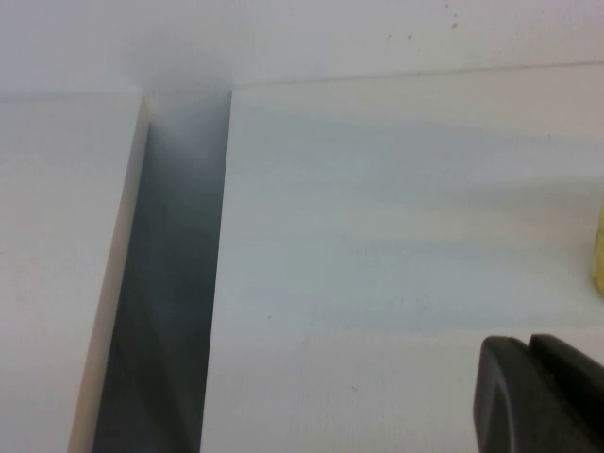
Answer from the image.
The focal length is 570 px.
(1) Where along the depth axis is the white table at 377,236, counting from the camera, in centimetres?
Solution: 39.8
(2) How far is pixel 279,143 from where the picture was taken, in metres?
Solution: 0.502
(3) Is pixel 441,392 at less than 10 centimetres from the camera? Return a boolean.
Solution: false
